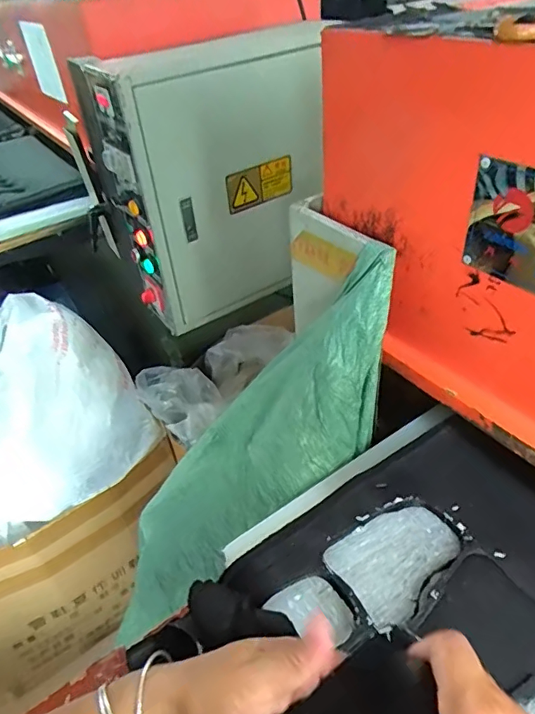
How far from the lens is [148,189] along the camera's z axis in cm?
88.2

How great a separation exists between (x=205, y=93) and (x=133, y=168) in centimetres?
17.6

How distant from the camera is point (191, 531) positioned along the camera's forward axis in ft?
2.36

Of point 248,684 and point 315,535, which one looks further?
point 315,535

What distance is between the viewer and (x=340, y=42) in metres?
0.49

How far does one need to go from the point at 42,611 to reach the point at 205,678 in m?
1.09

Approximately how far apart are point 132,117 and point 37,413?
0.61m

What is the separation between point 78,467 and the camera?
1072 millimetres

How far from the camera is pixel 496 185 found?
0.43 metres

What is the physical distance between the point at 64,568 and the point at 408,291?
99.5cm

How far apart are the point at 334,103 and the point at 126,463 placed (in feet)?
2.83

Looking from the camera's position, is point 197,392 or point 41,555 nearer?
point 41,555

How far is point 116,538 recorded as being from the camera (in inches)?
47.05

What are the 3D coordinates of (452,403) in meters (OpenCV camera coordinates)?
(0.204, 0.051, 0.557)

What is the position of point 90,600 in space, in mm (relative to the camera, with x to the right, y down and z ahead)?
(-443, 612, 1270)

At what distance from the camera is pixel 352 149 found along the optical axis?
1.816ft

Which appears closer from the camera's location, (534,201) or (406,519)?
(534,201)

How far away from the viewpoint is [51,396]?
105.8 cm

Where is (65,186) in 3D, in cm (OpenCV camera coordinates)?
(-48.7, -41.2, 122.0)

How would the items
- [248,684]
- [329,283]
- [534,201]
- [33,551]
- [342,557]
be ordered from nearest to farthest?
[248,684] < [534,201] < [342,557] < [329,283] < [33,551]

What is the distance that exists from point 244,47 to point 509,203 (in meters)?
0.59

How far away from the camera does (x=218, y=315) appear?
1.12 metres

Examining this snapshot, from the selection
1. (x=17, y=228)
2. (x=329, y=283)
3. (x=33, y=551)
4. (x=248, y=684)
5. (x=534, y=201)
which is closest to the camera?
(x=248, y=684)
